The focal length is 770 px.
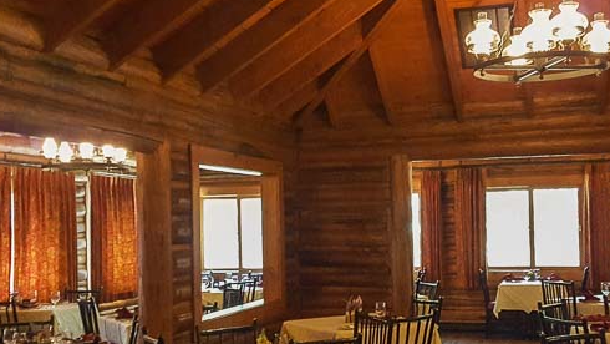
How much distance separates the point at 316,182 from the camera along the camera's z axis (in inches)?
382

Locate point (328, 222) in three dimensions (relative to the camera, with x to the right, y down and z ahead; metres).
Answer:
(0.29, 0.63, 9.58)

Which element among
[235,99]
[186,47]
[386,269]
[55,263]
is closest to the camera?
[186,47]

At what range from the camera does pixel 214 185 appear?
1456cm

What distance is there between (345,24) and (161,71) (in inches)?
67.8

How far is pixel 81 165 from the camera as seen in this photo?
9.45 m

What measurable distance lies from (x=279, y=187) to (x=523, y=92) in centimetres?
304

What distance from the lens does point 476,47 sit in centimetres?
491

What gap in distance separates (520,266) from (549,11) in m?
9.14

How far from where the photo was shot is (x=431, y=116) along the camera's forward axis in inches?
362

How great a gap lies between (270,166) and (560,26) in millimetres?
4900

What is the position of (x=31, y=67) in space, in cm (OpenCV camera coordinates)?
(-181, -69, 521)

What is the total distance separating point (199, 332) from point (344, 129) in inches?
159

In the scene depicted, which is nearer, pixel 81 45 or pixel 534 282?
pixel 81 45

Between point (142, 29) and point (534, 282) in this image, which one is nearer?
point (142, 29)

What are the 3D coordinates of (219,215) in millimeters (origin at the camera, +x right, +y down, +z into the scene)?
(-1614, 820, 14716)

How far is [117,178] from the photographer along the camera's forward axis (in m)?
12.9

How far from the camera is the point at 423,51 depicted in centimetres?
842

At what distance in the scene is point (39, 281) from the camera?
11034 mm

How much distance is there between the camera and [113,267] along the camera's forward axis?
41.3ft

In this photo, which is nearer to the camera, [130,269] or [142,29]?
[142,29]

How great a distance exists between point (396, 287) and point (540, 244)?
4.89 m

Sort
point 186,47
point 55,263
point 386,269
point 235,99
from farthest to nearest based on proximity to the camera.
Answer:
1. point 55,263
2. point 386,269
3. point 235,99
4. point 186,47
